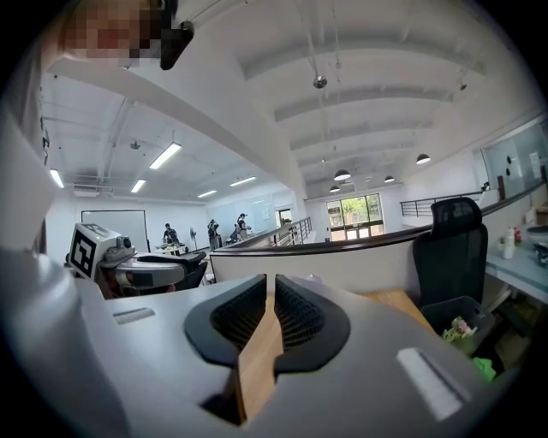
Quick one: depth of point 317,127 (m)?
=> roughly 3.36 meters
I want to know how far point 194,189 is from point 277,267. Report lengths in m.
=> roughly 6.94 meters
Compute the depth of point 194,189 in camera coordinates. Report lengths in m.
=> roughly 6.07 meters
How far apart are point 318,147 and point 353,288 in real space, point to point (m)?
=> roughly 4.77 meters
